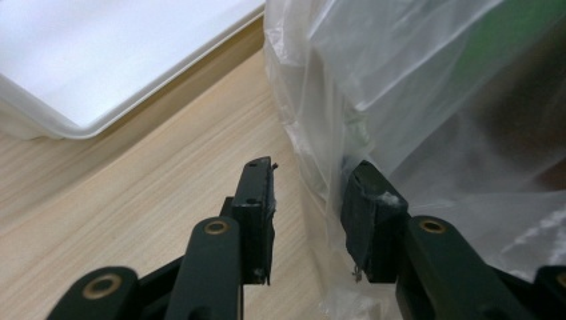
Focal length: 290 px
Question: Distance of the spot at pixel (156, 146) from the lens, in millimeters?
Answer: Close to 181 mm.

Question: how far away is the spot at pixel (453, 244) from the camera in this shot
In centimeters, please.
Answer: The camera is 6.4 cm from the spot at pixel (453, 244).

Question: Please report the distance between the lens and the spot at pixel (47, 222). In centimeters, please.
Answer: About 16.3 cm from the camera.

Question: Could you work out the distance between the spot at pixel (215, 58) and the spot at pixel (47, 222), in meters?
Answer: Roughly 0.146 m in a straight line.

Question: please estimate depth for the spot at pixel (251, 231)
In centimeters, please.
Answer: Estimated at 7.4 cm.

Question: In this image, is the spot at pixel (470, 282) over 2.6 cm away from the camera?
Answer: Yes

